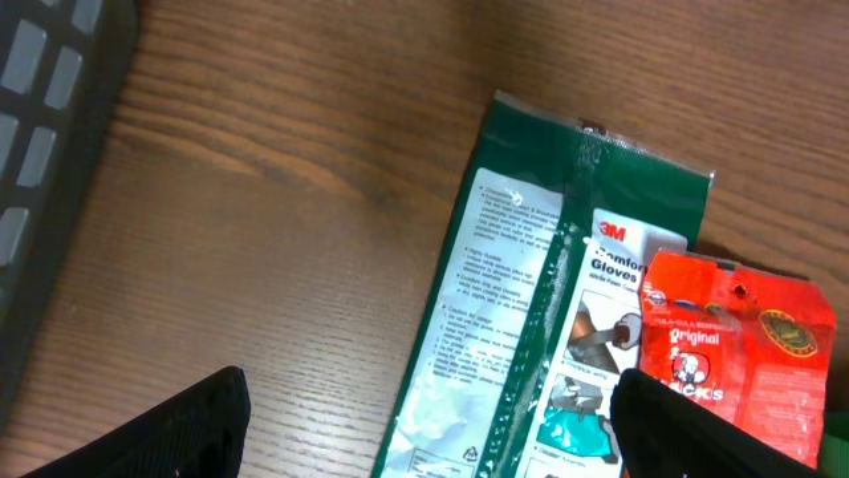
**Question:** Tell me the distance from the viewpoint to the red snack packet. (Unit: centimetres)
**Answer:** 22.7 centimetres.

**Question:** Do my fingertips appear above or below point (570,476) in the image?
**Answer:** Above.

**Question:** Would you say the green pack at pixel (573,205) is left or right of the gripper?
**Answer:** Right.

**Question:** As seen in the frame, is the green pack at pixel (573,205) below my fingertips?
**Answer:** No.

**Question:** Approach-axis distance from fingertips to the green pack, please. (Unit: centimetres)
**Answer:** 15.8 centimetres.

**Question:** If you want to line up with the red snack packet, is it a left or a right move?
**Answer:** Right.

